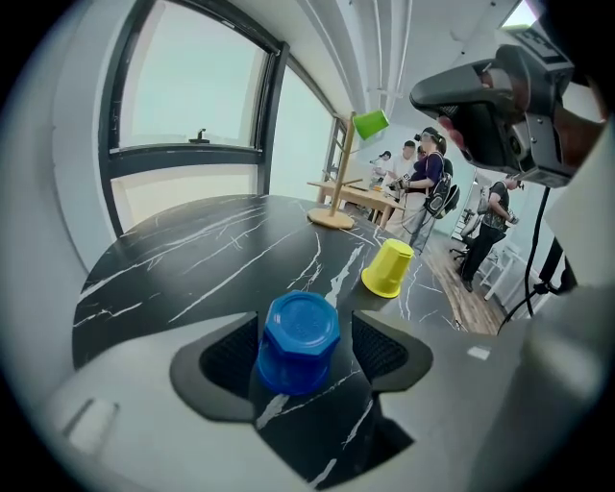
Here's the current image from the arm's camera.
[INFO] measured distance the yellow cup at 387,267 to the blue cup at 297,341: 17.6 cm
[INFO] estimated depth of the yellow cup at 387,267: 20.3 cm
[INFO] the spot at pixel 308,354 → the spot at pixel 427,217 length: 187.8 cm
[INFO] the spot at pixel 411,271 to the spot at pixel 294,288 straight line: 27.3 cm
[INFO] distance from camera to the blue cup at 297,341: 8.8 cm
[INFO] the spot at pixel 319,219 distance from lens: 42.4 cm
